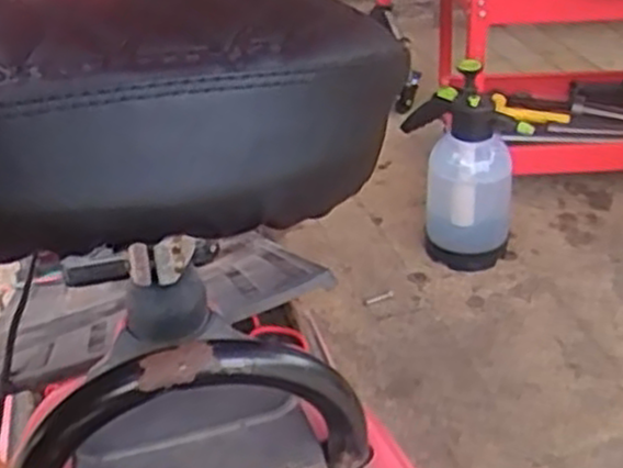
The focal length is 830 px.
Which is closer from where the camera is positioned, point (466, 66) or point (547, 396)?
point (547, 396)

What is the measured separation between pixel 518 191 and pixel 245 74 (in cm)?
138.0

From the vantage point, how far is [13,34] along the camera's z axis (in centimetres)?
27.6

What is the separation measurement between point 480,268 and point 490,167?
0.600 feet

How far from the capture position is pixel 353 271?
141.2 cm

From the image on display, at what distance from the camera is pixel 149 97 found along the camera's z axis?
25.8cm

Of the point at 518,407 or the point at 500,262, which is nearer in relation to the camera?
the point at 518,407

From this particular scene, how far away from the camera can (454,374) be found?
122.7 cm

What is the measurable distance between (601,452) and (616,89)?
0.981 meters

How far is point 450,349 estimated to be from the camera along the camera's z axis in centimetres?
125.2

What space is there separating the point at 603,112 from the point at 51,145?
63.97 inches

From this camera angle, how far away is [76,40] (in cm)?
26.8

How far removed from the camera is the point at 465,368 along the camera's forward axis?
122.7 centimetres

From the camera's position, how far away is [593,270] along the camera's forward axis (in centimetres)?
139.5

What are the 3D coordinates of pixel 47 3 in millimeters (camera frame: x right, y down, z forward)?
(-92, -81, 299)

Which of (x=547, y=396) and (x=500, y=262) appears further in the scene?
(x=500, y=262)

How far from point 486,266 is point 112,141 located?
1.191m

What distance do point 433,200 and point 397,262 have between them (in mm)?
123

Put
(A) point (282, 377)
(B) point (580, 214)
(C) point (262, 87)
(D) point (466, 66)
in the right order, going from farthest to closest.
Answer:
(B) point (580, 214), (D) point (466, 66), (A) point (282, 377), (C) point (262, 87)

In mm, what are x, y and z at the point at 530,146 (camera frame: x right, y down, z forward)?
(410, -164, 1519)

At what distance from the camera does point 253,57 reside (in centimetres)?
27.0

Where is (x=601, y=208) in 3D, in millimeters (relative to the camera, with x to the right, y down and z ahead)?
(563, -50, 1561)

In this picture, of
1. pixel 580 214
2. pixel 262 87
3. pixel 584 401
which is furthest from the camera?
pixel 580 214
